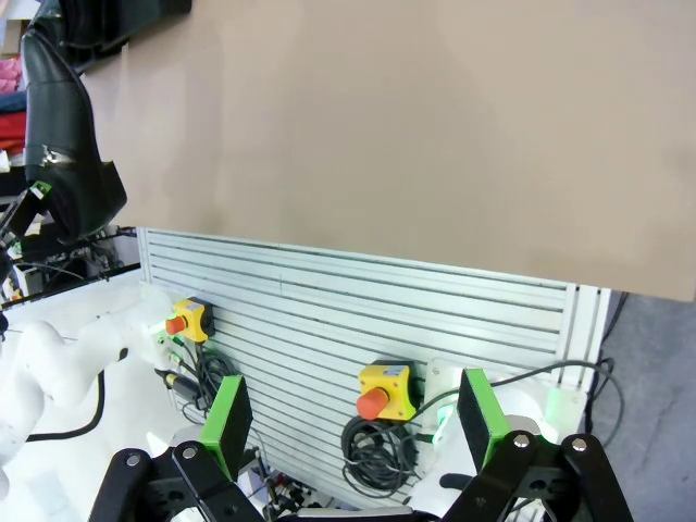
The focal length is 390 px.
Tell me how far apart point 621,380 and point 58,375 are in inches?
62.39

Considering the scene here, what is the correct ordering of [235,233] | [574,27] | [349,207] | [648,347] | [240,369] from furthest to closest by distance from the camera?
1. [648,347]
2. [240,369]
3. [235,233]
4. [349,207]
5. [574,27]

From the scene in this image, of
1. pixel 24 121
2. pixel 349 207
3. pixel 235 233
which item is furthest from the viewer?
pixel 24 121

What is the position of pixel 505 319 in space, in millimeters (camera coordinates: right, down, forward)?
(213, 69, 503)

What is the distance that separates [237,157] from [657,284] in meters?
0.512

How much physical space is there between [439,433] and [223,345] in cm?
54.5

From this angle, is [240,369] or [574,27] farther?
[240,369]

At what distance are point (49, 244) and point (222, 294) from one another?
8.327 ft

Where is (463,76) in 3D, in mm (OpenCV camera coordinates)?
(109, -179, 330)

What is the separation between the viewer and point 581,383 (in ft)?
1.504

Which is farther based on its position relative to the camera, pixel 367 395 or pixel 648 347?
pixel 648 347

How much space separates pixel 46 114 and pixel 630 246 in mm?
600

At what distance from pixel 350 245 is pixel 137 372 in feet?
3.126

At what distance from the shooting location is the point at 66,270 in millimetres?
2914

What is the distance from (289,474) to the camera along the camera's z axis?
2.856 feet

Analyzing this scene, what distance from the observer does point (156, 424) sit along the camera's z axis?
1.058 meters

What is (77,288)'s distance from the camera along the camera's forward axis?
1.111m

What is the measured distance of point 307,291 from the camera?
26.82 inches

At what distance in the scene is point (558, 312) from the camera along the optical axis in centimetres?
46.0

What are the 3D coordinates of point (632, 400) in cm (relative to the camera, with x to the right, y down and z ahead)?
(99.6, 46.3, 107.2)

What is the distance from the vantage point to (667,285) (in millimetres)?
273

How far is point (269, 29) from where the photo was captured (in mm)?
428

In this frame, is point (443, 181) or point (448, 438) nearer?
point (443, 181)
